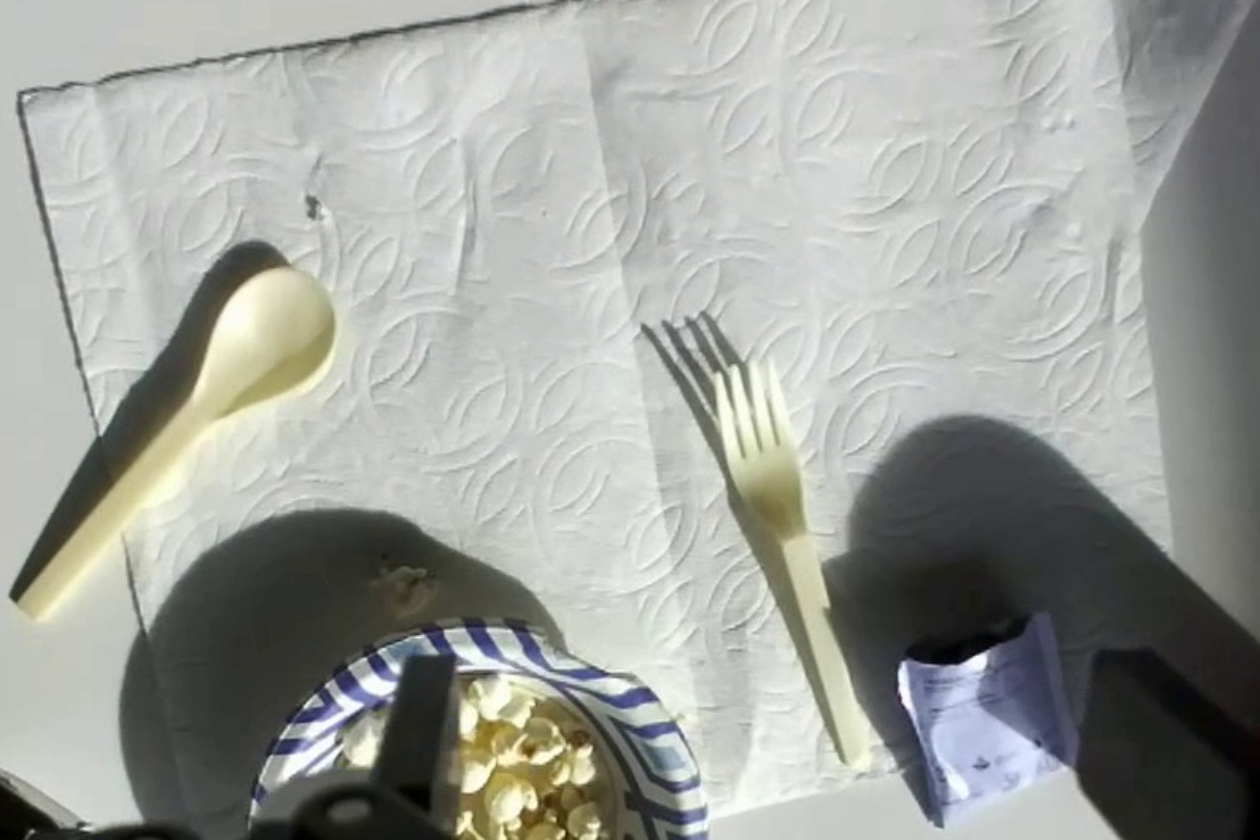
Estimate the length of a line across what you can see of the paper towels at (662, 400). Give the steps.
Real span: about 33.3 cm
Edge pixels: (185, 488), (1143, 313)
Span in pixels = sqrt((1143 - 185)^2 + (488 - 313)^2) = 974 px
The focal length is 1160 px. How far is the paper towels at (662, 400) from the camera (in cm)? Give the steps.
Depth = focal length * real span / span in pixels = 1160 * 33.3 / 974 = 39.7 cm
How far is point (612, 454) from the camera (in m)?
0.397
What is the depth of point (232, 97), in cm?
37.4
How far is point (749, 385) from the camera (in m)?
0.392
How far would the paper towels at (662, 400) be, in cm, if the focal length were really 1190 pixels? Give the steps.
Depth = focal length * real span / span in pixels = 1190 * 33.3 / 974 = 40.7 cm
